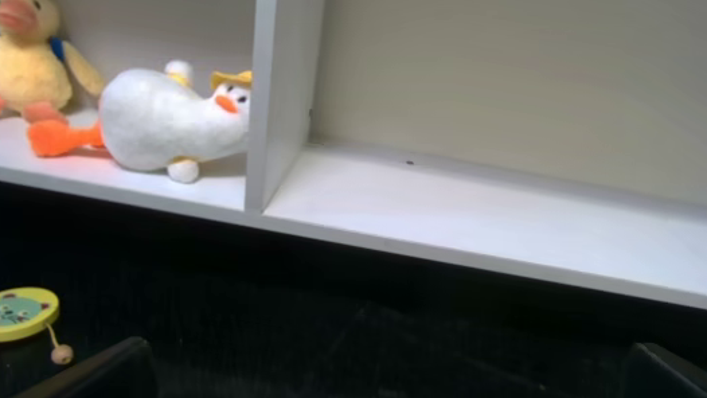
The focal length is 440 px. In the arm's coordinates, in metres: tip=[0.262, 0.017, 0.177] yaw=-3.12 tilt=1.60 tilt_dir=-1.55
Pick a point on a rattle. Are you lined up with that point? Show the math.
Rattle: at (4, 319)
Going straight down, the gripper lands: below the image
Gap right in the image: about -0.221 m
Gap up in the image: about 0.148 m
Image right, in the arm's axes = (cos(yaw), sin(yaw)) = (cos(-3.12), sin(-3.12)) = (-1.000, -0.022)
Image up, in the arm's axes = (-sin(yaw), cos(yaw)) = (0.022, -1.000)
Move = gap right * image right + gap up * image up = -0.221 * (-1.000, -0.022) + 0.148 * (0.022, -1.000) = (0.224, -0.143) m
New position = tip + move = (0.262, 0.017) + (0.224, -0.143) = (0.486, -0.126) m
Distance to move = sqrt(0.224^2 + (-0.143)^2) = 0.266 m
Lined up (within 0.02 m)? 0.266 >= 0.02, so no
